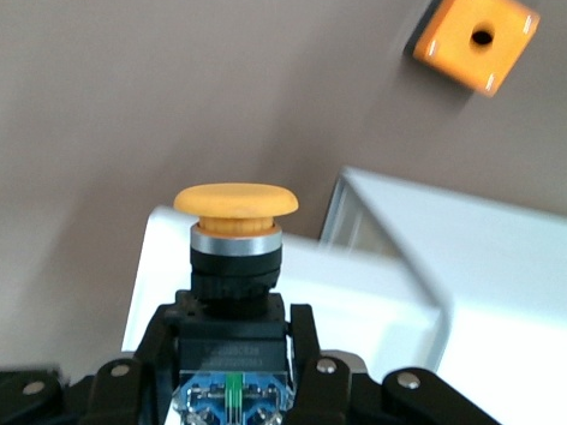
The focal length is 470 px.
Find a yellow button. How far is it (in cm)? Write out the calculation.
Location: (479, 30)
Endpoints: (435, 11), (517, 60)
Size in pixels = √((517 − 435)² + (60 − 11)²) = 96 px
Actual size ≈ 8.6 cm
Depth = focal length × actual size ÷ size in pixels = 470 × 8.6 ÷ 96 = 42.1 cm
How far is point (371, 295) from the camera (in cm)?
26.4
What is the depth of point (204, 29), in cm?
46.3
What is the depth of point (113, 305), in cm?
54.5
